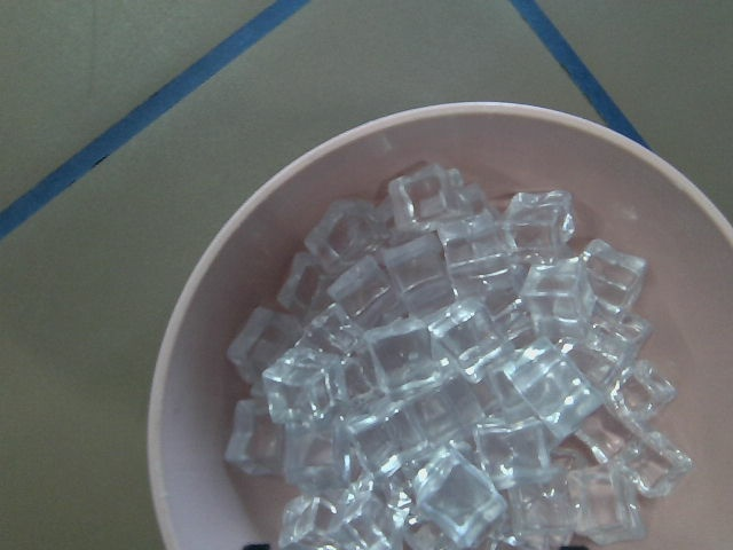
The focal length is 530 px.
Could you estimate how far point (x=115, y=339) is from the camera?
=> 25.2 cm.
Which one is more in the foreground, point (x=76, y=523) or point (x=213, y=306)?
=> Point (x=213, y=306).
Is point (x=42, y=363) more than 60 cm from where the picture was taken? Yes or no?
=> No.
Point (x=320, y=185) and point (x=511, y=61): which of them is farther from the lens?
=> Point (x=511, y=61).
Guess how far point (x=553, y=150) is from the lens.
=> 18.3 cm.
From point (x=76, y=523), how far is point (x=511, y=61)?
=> 30.7 cm.
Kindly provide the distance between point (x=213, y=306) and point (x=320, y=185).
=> 5.4 cm.
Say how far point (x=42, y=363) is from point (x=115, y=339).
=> 3.5 cm.
